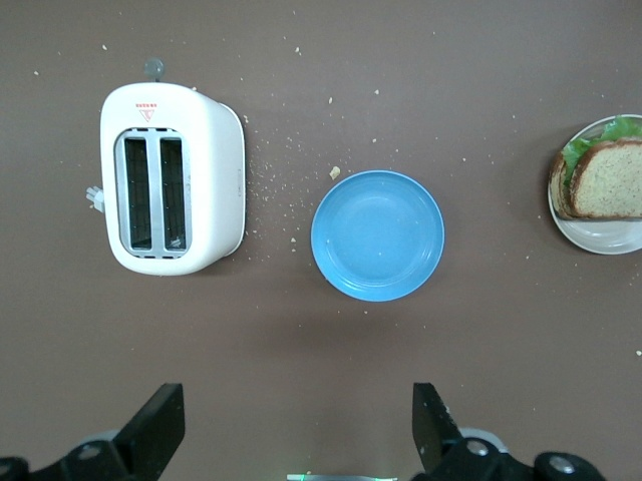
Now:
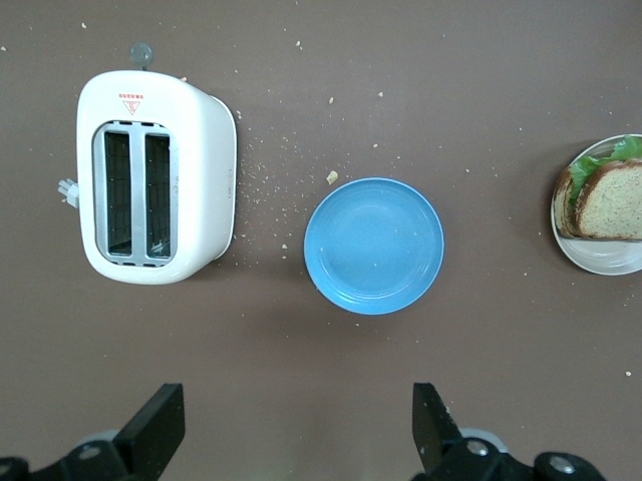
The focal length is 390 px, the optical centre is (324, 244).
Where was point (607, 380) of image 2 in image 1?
[617, 359]
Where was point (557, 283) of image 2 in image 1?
[559, 264]
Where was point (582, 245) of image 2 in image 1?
[581, 225]
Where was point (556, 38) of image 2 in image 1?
[543, 28]
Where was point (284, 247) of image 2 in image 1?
[293, 240]
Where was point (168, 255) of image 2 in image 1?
[184, 247]
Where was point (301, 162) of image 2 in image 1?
[305, 160]
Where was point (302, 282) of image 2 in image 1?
[311, 273]
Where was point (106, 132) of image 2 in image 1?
[126, 139]
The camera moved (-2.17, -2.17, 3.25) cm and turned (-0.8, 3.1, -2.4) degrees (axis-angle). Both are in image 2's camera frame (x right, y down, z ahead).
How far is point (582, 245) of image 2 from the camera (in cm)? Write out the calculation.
Same point in image 1: (581, 225)
Lens distortion: small
Corrected for the turn = (581, 225) rotated by (0.8, -3.1, 2.4) degrees = (553, 230)
Parallax in x = 553 - 582 = -29 px
Pixels from centre = 553 - 324 = 229 px
Depth = (focal length × move right - pixels from centre × move ahead) / parallax = (390 × (-2.17) - 229 × 3.25) / (-29) = (-846.3 - 744.25) / (-29) = -1590.55 / (-29) = 54.8 cm
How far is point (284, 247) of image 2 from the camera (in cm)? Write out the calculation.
Same point in image 1: (293, 240)
Lens distortion: small
Corrected for the turn = (293, 240) rotated by (0.8, -3.1, 2.4) degrees = (272, 233)
Parallax in y = 233 - 247 = -14 px
Pixels from centre = 233 - 244 = -11 px
Depth = (focal length × move down - pixels from centre × move ahead) / parallax = (390 × (-2.17) - (-11) × 3.25) / (-14) = (-846.3 - (-35.75)) / (-14) = -810.55 / (-14) = 57.9 cm
